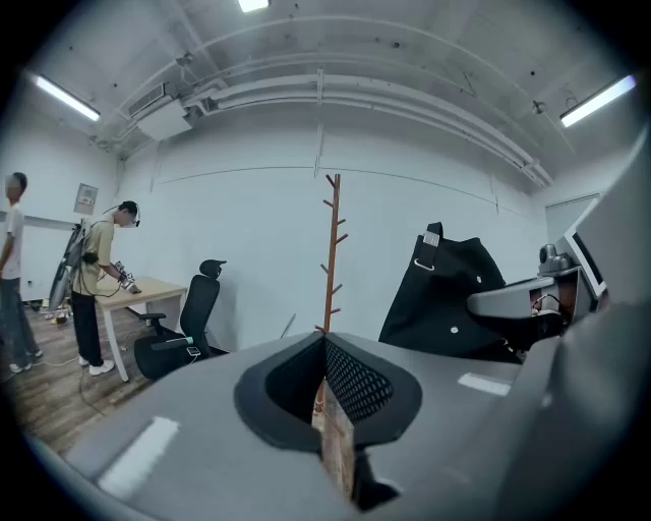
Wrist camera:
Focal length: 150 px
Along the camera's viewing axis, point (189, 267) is 1.44 metres out.
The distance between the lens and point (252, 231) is 1.44 metres.
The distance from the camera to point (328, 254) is 1.43 metres.
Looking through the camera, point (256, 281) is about 1.43 metres away.
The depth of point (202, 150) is 1.46 metres.
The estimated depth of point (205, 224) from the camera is 1.45 metres.
